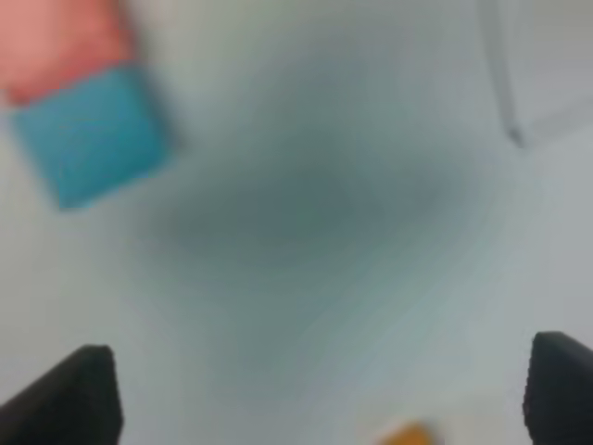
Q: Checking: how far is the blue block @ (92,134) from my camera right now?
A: 221 millimeters.
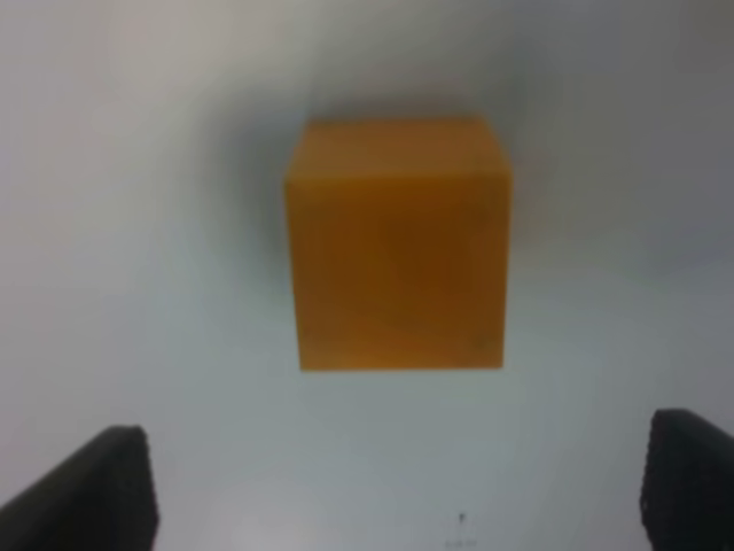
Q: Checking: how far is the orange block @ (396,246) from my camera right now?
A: 120 millimeters.
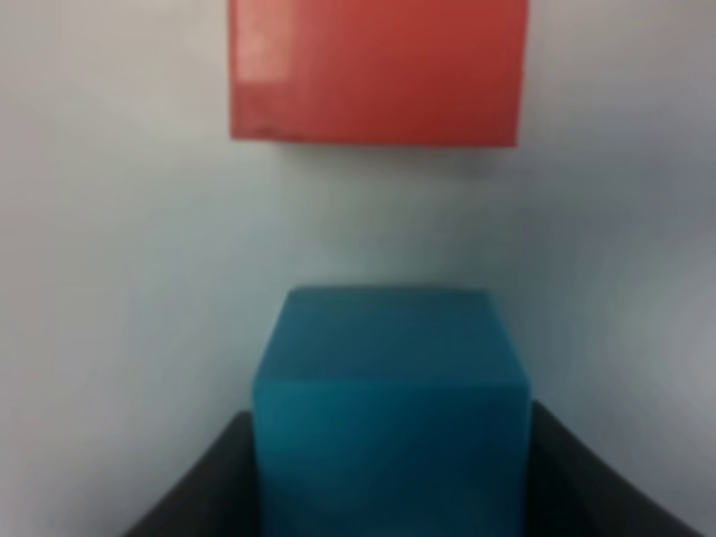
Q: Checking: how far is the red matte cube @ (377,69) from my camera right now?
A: 96 millimeters.
